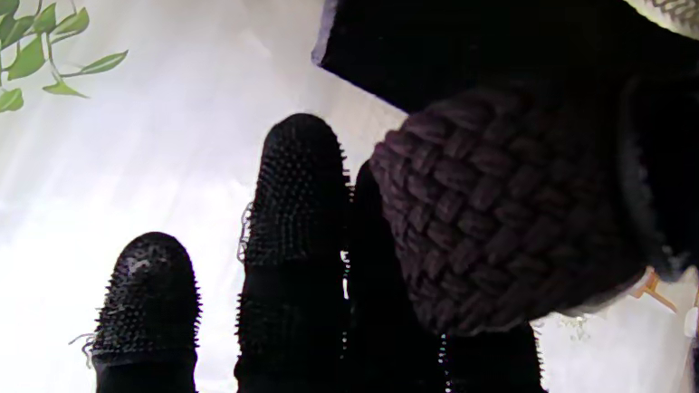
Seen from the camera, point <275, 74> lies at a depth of 487 mm.
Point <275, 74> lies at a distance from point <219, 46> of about 55 mm.
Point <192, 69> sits 465 mm from the camera.
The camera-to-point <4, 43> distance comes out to 427 mm.
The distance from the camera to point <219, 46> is 473 mm.
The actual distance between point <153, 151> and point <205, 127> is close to 50 mm.
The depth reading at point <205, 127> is 467 mm.
